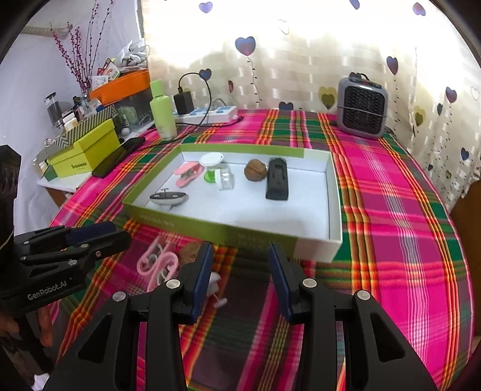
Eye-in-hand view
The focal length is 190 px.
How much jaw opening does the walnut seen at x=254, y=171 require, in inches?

1.1 inches

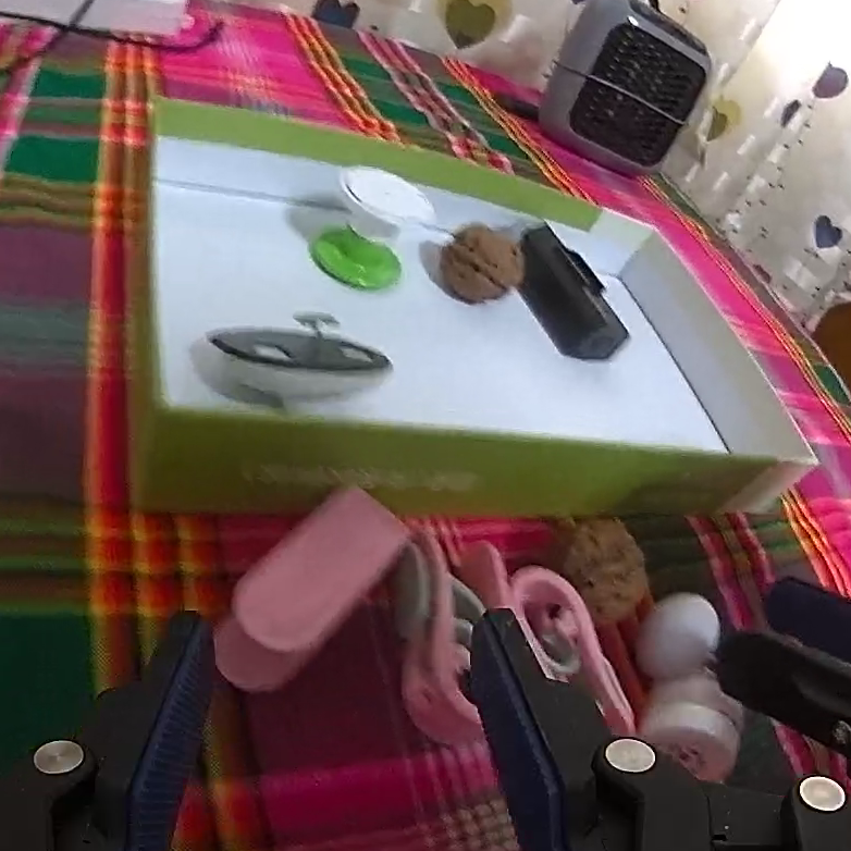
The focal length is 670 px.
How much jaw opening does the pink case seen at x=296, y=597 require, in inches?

0.7 inches

